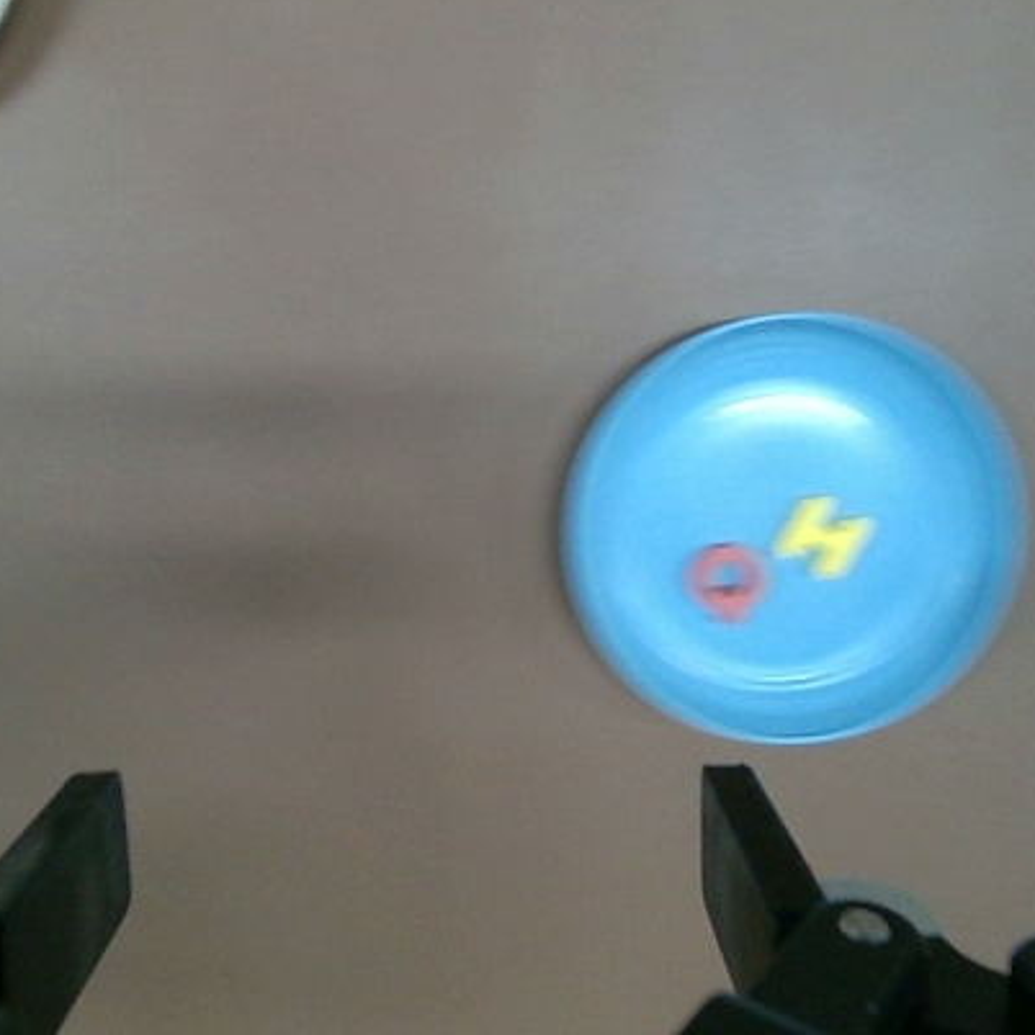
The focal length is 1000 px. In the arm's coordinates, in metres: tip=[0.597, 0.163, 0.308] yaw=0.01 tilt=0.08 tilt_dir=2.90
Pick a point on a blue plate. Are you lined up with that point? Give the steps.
Blue plate: at (794, 508)
Where the gripper would land: (502, 483)
Gap right in the image: about 0.135 m
Gap up in the image: about -0.011 m
Image right, in the arm's axes = (cos(yaw), sin(yaw)) = (cos(0.01), sin(0.01)) = (1.000, 0.010)
Image up, in the arm's axes = (-sin(yaw), cos(yaw)) = (-0.010, 1.000)
Move = gap right * image right + gap up * image up = 0.135 * (1.000, 0.010) + (-0.011) * (-0.010, 1.000) = (0.135, -0.010) m
Target = tip + move = (0.597, 0.163) + (0.135, -0.010) = (0.732, 0.153) m
Length of the move = sqrt(0.135^2 + (-0.010)^2) = 0.135 m
Lined up (within 0.02 m)? 0.135 >= 0.02, so no
